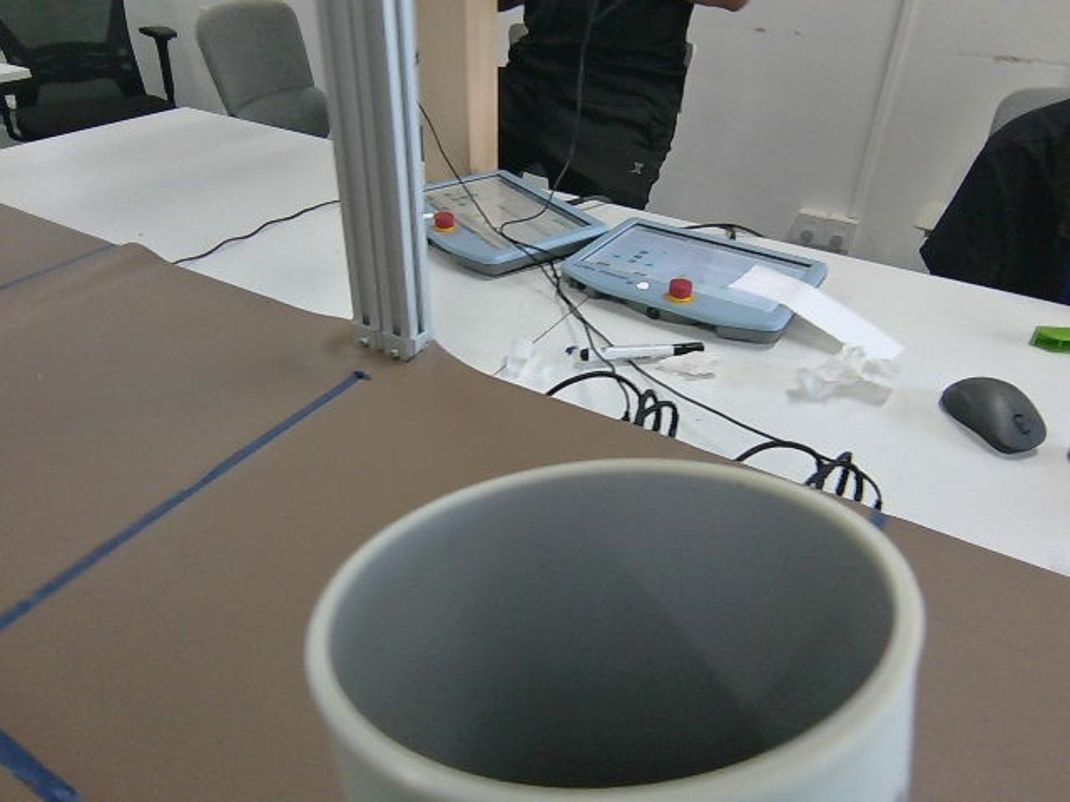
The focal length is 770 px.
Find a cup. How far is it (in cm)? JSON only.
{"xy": [607, 630], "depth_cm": 14.6}
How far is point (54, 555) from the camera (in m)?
0.47
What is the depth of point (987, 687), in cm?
41.0
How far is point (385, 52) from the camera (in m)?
0.51
